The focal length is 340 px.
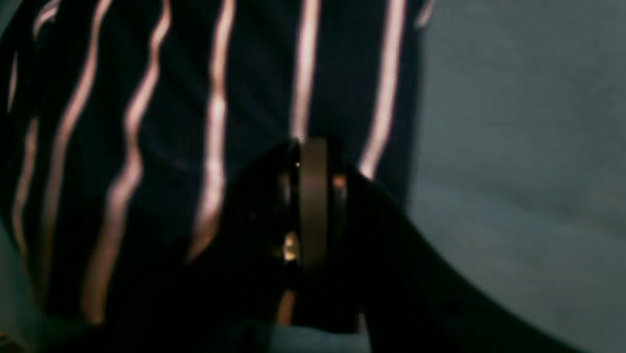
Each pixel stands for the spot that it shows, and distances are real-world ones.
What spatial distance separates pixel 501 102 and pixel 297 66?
0.090 meters

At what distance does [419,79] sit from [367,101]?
0.078ft

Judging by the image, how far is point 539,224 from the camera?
131mm

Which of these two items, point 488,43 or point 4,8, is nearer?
point 488,43

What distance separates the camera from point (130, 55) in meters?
0.187

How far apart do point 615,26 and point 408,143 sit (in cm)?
9.1

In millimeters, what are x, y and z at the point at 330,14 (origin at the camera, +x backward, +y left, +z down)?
(-154, -8, -74)

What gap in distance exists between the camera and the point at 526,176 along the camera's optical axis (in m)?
0.133

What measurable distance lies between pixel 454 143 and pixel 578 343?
9.1cm

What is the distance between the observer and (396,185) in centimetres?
14.3

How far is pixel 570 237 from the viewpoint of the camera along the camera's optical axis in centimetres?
12.8

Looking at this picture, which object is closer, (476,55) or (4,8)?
(476,55)

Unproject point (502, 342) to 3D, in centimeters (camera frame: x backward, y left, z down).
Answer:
(-4.7, -2.7, 2.4)

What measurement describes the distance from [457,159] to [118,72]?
18.3 centimetres

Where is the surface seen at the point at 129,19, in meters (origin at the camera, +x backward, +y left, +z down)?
(-0.186, 0.100, -0.086)

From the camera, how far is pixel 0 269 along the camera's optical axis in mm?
207

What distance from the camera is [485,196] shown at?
5.36 inches

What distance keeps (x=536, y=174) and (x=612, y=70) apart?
4.9cm

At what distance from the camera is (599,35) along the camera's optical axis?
129 mm

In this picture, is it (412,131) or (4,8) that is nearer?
(412,131)

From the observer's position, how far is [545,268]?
13.0cm
